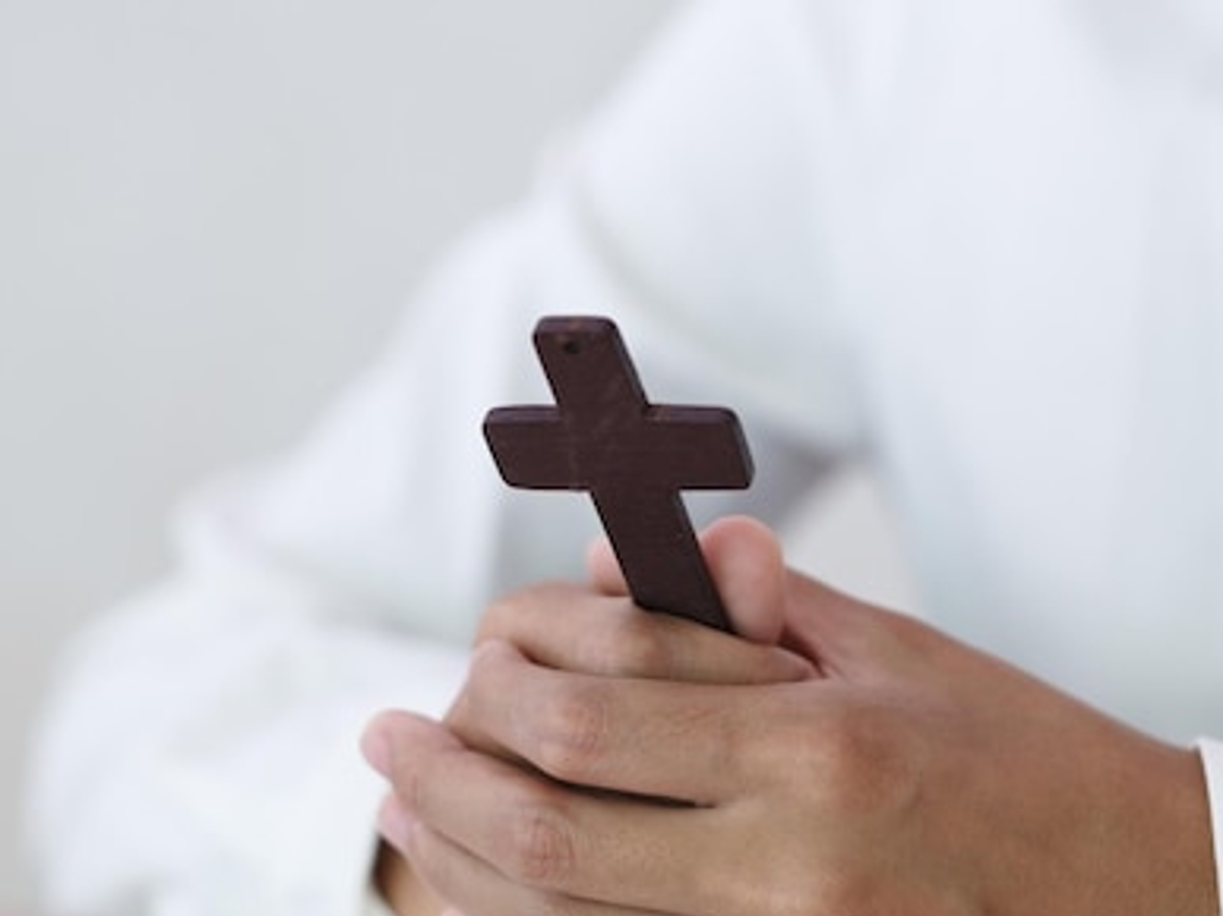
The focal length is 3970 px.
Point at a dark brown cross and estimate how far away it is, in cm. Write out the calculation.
Pixel: (624, 459)
Edge pixels: (535, 333), (728, 626)
Size in the image = √((728 - 535)² + (626 - 333)²) = 351 px
True size ≈ 6.6 cm
Depth = focal length · true size / size in the image = 3970 · 6.6 / 351 = 74.6 cm
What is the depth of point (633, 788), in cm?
78.1
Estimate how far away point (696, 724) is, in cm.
77.4
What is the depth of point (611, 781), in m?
0.783
